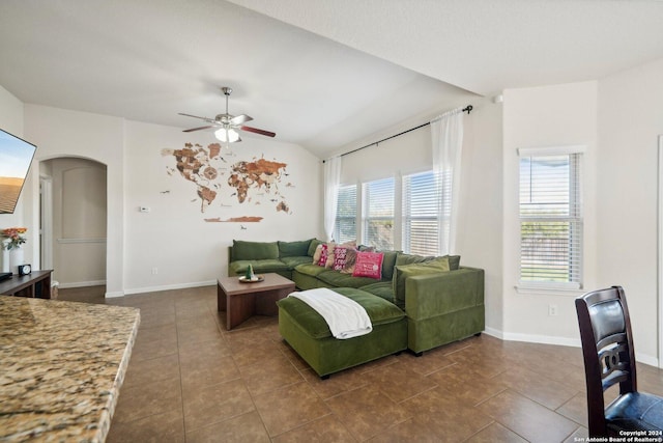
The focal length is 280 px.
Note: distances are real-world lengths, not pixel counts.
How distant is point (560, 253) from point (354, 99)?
302cm

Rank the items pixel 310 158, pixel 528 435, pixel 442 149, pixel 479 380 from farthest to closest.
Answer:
pixel 310 158 > pixel 442 149 > pixel 479 380 > pixel 528 435

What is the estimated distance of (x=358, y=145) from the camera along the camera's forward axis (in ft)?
17.3

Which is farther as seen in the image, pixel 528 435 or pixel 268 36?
pixel 268 36

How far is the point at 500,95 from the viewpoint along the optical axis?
306cm

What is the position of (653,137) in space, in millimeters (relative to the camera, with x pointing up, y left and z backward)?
(744, -2850, -2518)

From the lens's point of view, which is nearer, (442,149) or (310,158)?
(442,149)

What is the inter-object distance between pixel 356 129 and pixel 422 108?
4.34ft

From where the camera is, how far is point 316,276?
14.4 ft

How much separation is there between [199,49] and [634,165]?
13.8 feet

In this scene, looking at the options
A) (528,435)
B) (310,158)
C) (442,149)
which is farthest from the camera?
(310,158)

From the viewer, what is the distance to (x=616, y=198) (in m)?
2.71

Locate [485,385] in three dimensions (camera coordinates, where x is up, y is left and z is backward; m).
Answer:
(-1.28, -1.21, -2.23)

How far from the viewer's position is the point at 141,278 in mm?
4898

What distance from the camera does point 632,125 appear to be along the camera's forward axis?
103 inches

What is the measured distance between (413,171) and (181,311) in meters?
3.81

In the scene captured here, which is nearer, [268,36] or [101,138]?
[268,36]

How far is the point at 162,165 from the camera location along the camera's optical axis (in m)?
5.02

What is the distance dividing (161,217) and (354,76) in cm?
407

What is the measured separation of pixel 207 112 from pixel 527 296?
4854mm

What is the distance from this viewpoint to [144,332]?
10.5ft

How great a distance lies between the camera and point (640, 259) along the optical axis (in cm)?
259

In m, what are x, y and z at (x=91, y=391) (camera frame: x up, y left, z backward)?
(-0.34, 0.47, -0.56)
